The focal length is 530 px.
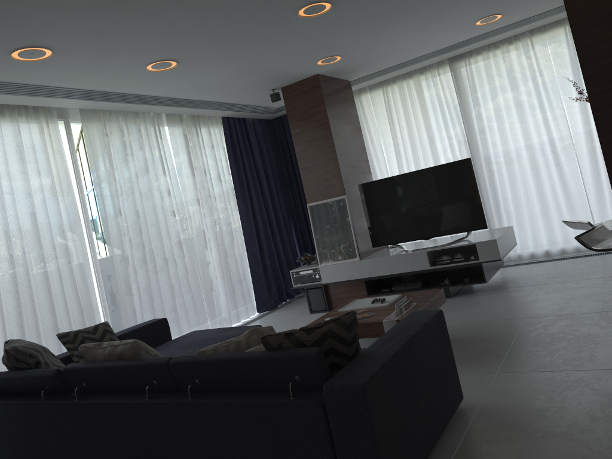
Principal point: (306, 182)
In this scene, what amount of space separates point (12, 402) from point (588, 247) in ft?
10.7

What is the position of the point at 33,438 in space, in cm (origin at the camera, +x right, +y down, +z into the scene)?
(-152, 143, 294)

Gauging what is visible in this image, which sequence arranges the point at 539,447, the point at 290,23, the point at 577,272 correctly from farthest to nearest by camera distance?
the point at 577,272 → the point at 290,23 → the point at 539,447

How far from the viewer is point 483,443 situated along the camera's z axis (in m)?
2.27

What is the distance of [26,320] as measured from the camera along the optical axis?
168 inches

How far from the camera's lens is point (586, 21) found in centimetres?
218

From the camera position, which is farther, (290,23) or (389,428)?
(290,23)

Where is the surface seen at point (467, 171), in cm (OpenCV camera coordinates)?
(157, -11, 512)

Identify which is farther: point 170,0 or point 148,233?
point 148,233

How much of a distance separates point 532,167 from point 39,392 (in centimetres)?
527

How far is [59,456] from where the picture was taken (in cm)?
282

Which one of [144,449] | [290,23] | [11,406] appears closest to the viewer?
[144,449]

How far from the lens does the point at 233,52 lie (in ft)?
14.4

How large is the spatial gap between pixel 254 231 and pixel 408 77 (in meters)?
2.80

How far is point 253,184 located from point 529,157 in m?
3.44

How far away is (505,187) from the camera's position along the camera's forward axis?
623 cm

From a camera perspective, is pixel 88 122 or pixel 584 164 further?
pixel 584 164

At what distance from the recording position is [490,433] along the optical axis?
2342mm

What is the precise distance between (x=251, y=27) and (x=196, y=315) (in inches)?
128

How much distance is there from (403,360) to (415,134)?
4.88 m

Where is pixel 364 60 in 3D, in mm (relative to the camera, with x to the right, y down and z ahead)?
(625, -1291, 5600)

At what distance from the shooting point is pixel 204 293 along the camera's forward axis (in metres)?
5.93

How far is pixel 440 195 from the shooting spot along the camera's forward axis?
5264mm
